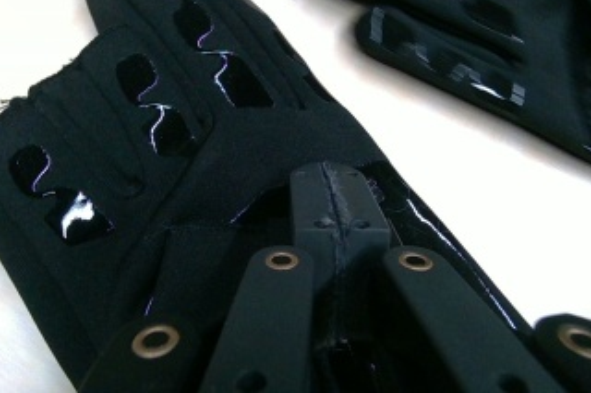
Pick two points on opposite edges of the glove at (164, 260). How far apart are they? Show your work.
Physical span ~ 9.1 cm
Edge pixels: (54, 353), (344, 110)
Apparent span = sqrt((344 - 54)**2 + (353 - 110)**2) = 378 px
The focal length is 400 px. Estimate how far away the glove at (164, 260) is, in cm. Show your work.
Depth = focal length * physical span / apparent span = 400 * 9.1 / 378 = 9.6 cm
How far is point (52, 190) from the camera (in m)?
0.092
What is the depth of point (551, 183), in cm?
13.1
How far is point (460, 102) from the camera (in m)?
0.138
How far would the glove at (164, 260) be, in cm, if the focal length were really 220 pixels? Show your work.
Depth = focal length * physical span / apparent span = 220 * 9.1 / 378 = 5.3 cm
